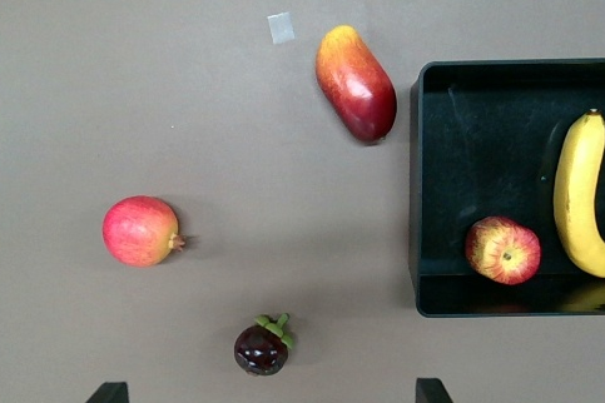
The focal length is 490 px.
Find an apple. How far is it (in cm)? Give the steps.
Position in the image: (504, 250)
Opposite edges: (467, 233), (538, 268)
Span in pixels = √((538 − 467)² + (268 − 233)²) = 79 px
Real span ≈ 7.8 cm
Distance = focal length × real span ÷ span in pixels = 490 × 7.8 ÷ 79 = 48.4 cm
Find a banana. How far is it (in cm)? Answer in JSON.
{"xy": [580, 197], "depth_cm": 50.7}
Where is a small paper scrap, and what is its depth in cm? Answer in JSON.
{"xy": [281, 26], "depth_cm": 52.3}
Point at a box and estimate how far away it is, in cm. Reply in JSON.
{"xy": [417, 203], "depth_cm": 46.8}
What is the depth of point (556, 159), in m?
0.539
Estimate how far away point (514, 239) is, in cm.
49.3
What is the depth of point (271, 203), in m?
0.557
